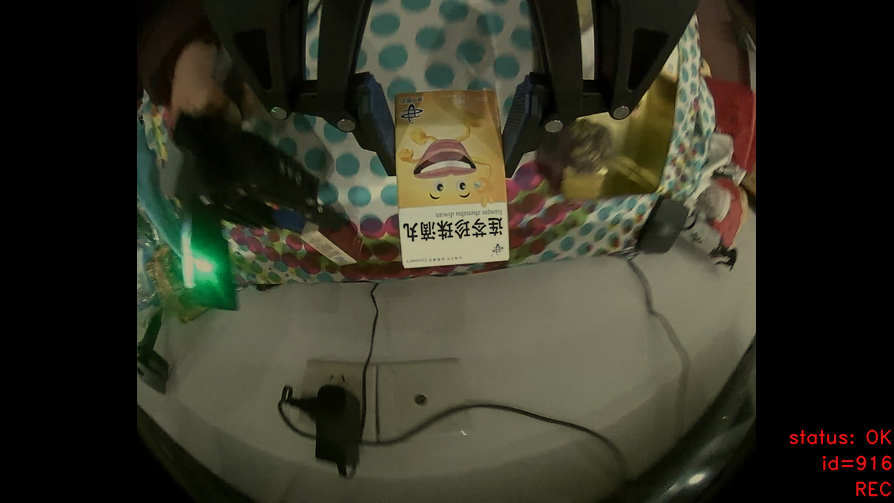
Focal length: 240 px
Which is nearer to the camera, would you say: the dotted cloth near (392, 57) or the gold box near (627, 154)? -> The dotted cloth is nearer the lens.
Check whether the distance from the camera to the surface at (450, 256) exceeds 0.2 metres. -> no
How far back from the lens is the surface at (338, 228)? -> I'd say 0.213 metres.
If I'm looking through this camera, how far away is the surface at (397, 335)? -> Somewhere near 0.240 metres.
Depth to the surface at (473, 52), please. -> Maybe 0.154 metres.
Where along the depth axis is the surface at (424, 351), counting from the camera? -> 0.225 metres.
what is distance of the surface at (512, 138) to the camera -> Estimated at 0.085 metres.
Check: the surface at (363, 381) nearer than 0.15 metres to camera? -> no
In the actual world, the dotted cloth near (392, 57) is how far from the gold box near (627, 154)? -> About 0.277 metres.
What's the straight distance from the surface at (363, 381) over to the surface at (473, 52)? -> It comes to 0.315 metres.
